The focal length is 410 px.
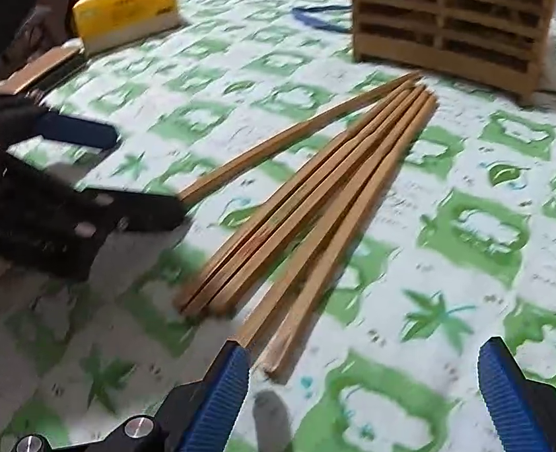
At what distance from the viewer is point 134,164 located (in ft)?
0.78

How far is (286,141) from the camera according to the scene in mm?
226

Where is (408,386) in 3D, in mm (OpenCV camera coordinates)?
(41, 53, 122)

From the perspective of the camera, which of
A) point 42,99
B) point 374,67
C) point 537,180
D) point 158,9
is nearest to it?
point 537,180

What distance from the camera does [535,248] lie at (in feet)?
0.49

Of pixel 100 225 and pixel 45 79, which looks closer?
pixel 100 225

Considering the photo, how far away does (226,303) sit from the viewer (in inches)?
6.02

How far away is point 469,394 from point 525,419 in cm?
4.7

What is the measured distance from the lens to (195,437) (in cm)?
8.0

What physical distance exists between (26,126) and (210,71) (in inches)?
6.36

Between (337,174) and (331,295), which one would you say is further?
(337,174)

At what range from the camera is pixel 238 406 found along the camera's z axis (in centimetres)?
10.7

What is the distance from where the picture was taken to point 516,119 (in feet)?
0.72

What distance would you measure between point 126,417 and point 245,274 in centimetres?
7.3

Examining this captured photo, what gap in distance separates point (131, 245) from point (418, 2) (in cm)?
23.6

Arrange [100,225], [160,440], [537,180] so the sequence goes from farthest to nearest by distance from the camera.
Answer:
[537,180]
[100,225]
[160,440]

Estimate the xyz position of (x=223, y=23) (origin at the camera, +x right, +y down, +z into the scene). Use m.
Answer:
(-0.068, -0.218, 0.403)

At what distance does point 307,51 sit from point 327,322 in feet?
0.82

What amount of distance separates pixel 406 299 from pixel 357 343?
0.03 metres

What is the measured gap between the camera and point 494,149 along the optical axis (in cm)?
20.1

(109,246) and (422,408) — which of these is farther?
(109,246)

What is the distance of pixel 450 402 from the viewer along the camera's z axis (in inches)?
4.49

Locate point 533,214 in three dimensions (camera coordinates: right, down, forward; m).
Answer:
(0.118, -0.006, 0.163)
